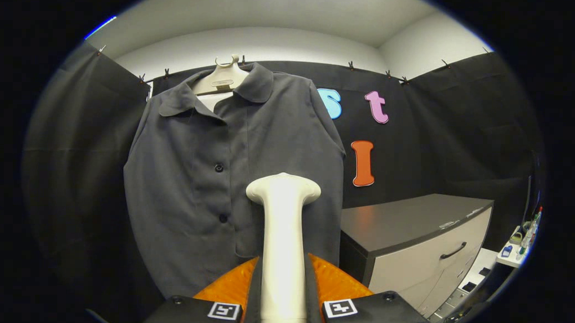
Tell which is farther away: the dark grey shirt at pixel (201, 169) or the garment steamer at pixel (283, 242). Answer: The dark grey shirt is the farther one.
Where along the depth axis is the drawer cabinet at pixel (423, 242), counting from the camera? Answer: I'd say 248 mm.
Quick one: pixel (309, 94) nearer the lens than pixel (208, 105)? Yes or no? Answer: no
